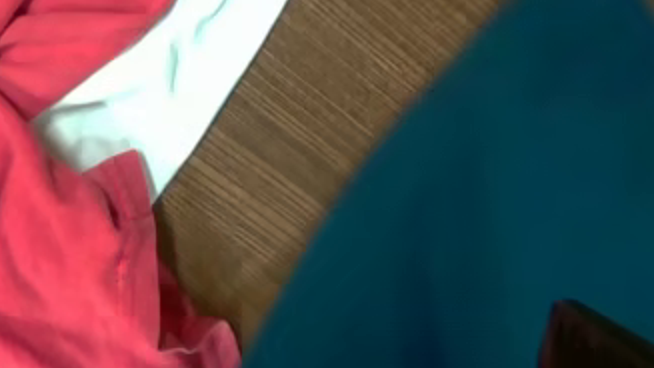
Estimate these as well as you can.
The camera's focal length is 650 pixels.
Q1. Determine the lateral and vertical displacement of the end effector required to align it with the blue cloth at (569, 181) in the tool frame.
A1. Move 136 mm right and 75 mm down.

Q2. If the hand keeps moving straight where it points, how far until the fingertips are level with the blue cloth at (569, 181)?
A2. About 155 mm.

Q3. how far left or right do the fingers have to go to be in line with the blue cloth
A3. 136 mm right or so.

